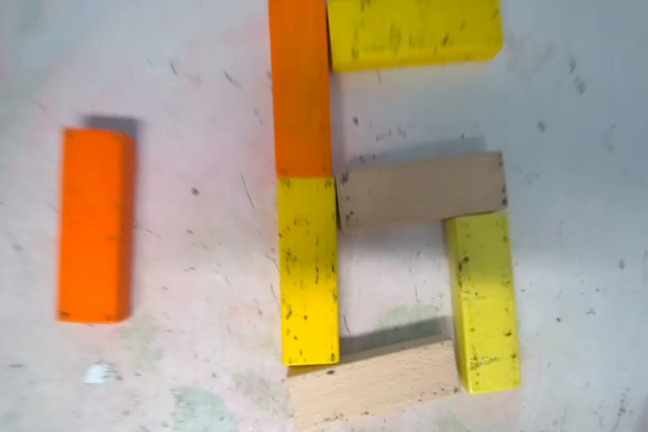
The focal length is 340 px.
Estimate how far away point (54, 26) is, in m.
0.18
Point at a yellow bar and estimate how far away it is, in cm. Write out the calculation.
Location: (413, 30)
Opposite edges: (329, 36), (502, 20)
Size in pixels = √((502 − 329)² + (36 − 20)²) = 174 px
Real size ≈ 9.0 cm
Depth = focal length × real size / size in pixels = 340 × 9.0 / 174 = 17.6 cm
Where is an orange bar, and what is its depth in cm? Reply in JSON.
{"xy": [299, 83], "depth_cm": 17.0}
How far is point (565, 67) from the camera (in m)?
0.19
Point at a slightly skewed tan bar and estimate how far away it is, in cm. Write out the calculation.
Location: (370, 384)
Opposite edges: (291, 400), (456, 364)
Size in pixels = √((456 − 291)² + (400 − 364)²) = 169 px
Real size ≈ 8.8 cm
Depth = focal length × real size / size in pixels = 340 × 8.8 / 169 = 17.7 cm
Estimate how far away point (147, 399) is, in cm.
18.4
